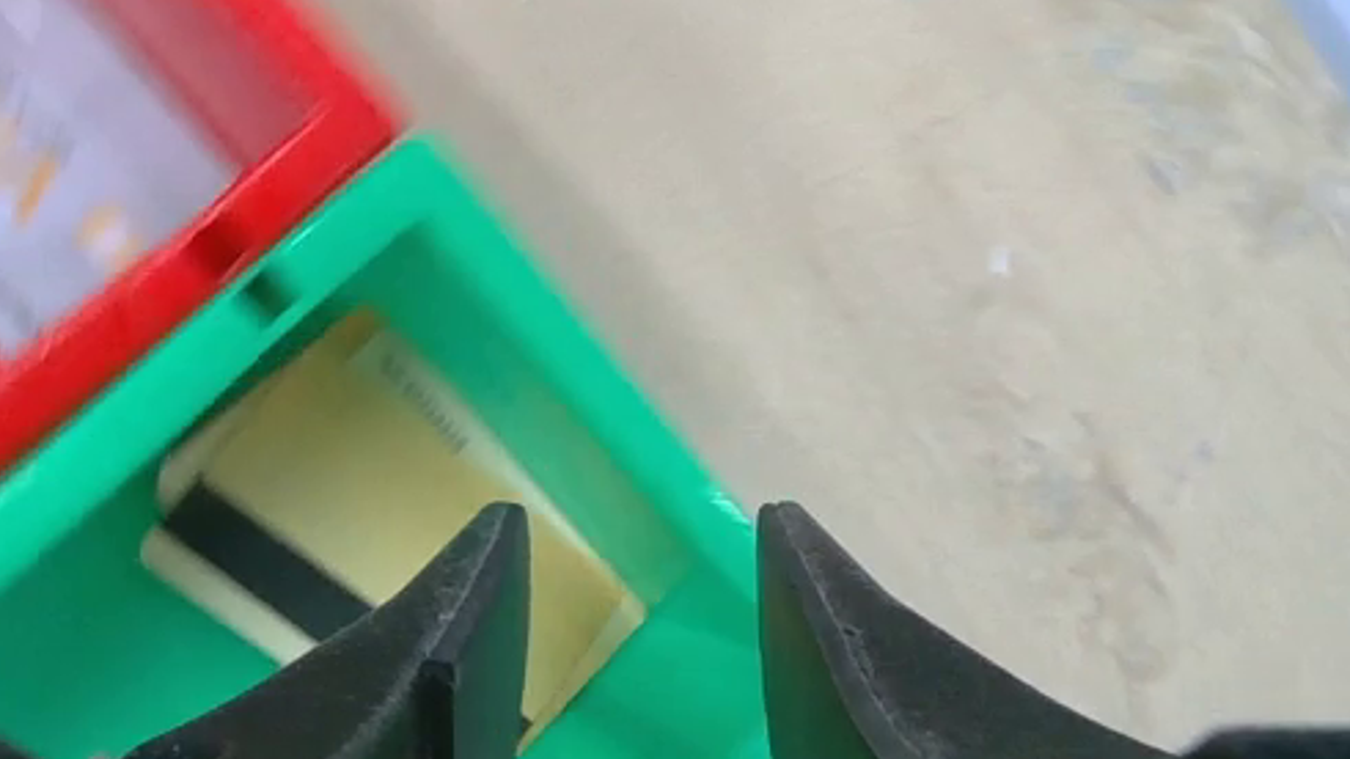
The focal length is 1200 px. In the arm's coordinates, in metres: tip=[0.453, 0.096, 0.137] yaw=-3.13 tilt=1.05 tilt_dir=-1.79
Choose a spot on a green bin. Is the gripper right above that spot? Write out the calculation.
Green bin: at (20, 636)
Going straight down, the gripper lands at: (444, 527)
Gap right in the picture: about -0.082 m
Gap up in the picture: about -0.022 m
Picture right, in the arm's axes = (cos(yaw), sin(yaw)) = (cos(-3.13), sin(-3.13)) = (-1.000, -0.012)
Picture up, in the arm's axes = (-sin(yaw), cos(yaw)) = (0.012, -1.000)
Move = gap right * picture right + gap up * picture up = -0.082 * (-1.000, -0.012) + (-0.022) * (0.012, -1.000) = (0.082, 0.023) m
New position = tip + move = (0.453, 0.096) + (0.082, 0.023) = (0.535, 0.119) m
Length of the move = sqrt(0.082^2 + 0.023^2) = 0.085 m
Lined up (within 0.02 m)? 0.085 >= 0.02, so no
